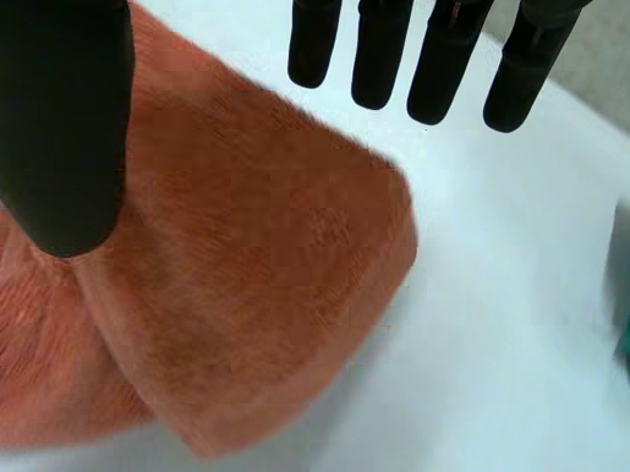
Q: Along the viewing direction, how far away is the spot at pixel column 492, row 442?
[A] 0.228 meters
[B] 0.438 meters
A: A
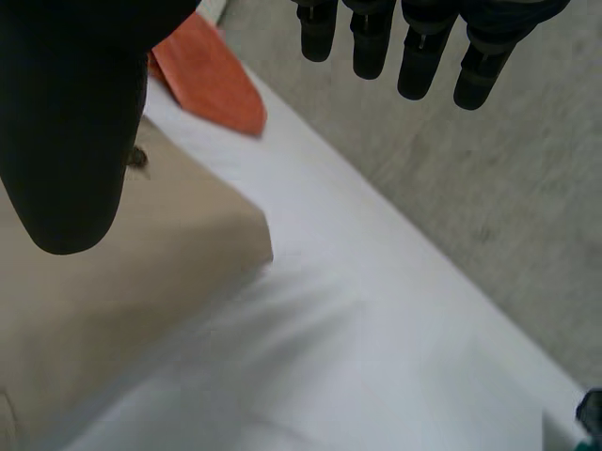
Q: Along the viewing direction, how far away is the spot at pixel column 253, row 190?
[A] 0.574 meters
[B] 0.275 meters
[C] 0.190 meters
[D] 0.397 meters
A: D
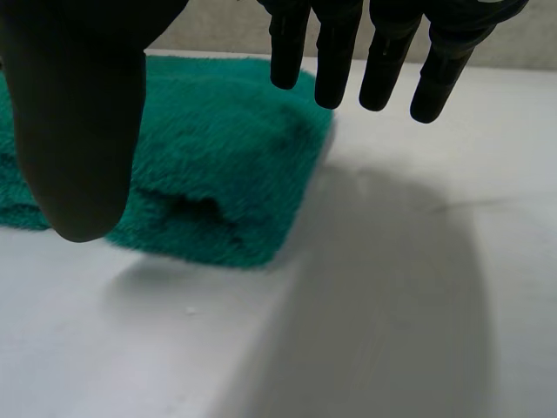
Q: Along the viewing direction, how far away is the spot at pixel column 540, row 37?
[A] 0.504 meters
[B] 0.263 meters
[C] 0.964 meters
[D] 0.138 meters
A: A
